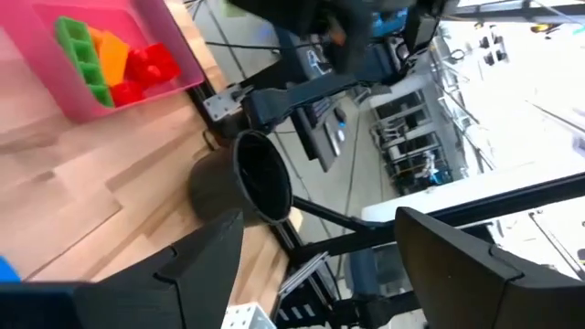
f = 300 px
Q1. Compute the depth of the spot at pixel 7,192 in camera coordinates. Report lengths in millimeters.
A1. 305 mm

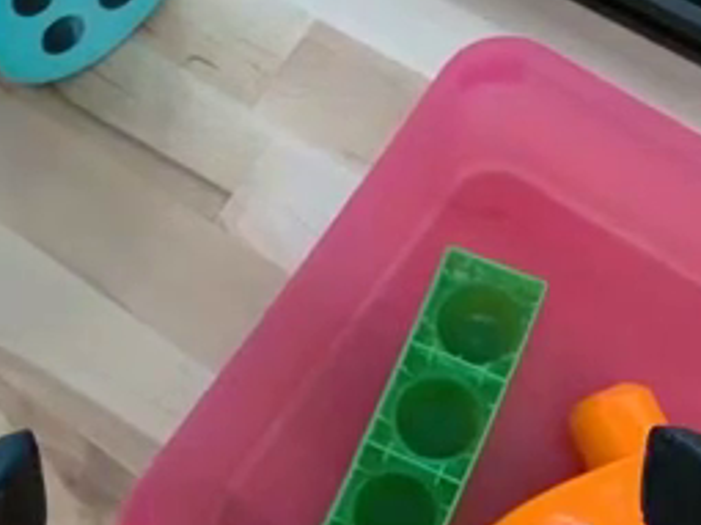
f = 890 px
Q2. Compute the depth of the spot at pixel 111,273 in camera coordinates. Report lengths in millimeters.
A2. 321 mm

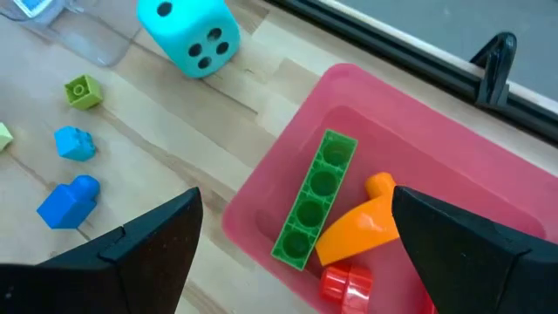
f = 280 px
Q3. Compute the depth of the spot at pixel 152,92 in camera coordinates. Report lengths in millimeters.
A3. 354 mm

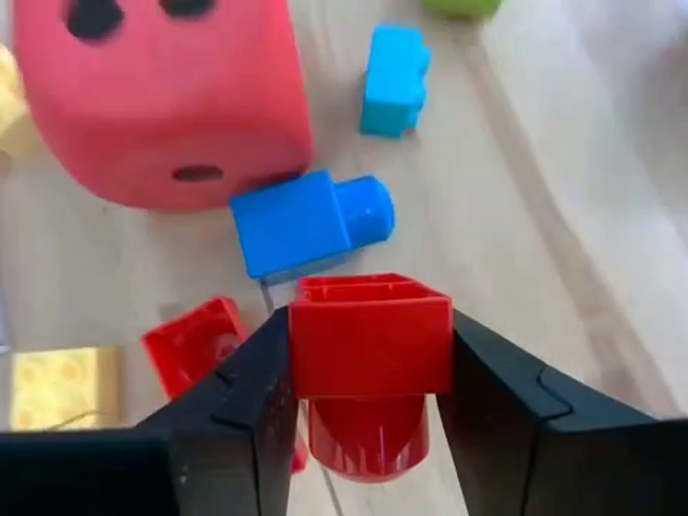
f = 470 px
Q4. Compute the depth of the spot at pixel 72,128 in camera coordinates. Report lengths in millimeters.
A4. 126 mm

